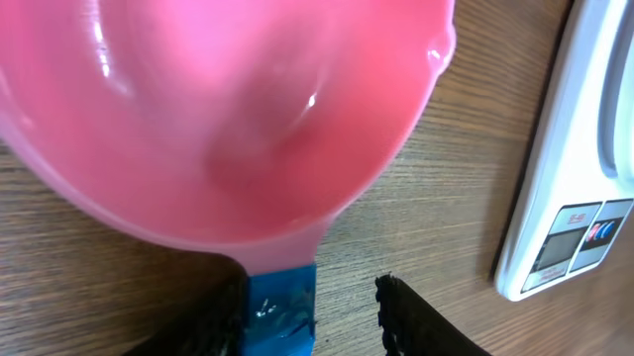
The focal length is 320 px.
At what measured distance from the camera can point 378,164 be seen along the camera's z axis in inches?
2.91

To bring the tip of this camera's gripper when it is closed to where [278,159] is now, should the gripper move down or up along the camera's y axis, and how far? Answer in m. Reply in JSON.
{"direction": "up", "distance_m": 0.039}

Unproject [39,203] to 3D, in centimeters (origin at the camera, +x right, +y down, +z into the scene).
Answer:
(-5.9, 0.5, 6.7)

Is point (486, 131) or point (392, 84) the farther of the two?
point (486, 131)

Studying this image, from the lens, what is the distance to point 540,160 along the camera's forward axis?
16.5 centimetres

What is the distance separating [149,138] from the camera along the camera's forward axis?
2.67 inches

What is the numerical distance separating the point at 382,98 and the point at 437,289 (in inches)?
4.74

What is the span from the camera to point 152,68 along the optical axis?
6.9 centimetres

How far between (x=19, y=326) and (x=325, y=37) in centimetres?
9.8

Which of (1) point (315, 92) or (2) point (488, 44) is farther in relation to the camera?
(2) point (488, 44)

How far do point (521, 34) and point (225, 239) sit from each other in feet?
0.53

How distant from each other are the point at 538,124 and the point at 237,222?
183 millimetres

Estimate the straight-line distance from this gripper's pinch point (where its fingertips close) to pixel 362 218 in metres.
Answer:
0.04

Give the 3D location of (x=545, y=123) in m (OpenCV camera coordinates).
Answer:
(0.118, -0.029, 0.165)

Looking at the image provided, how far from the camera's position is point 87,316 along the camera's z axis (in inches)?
3.03

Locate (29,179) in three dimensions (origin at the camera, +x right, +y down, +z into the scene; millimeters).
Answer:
(-59, 0, 65)

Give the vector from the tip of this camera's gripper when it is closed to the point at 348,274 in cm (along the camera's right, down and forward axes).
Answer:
(1.3, 0.3, 2.8)

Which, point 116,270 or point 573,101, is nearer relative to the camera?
point 116,270

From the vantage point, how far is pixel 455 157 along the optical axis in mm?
142

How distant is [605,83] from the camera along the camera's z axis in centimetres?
15.1

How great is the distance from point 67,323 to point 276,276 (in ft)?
0.17

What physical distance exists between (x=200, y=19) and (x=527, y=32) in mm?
150

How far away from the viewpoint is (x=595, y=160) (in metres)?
0.17

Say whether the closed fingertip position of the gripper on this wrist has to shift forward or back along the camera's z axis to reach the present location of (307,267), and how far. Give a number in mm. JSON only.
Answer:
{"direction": "back", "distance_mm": 18}

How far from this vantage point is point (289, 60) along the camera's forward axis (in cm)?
8.3

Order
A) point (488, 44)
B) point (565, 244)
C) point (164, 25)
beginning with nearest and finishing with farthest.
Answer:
point (164, 25)
point (488, 44)
point (565, 244)

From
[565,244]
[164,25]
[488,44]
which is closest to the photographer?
[164,25]
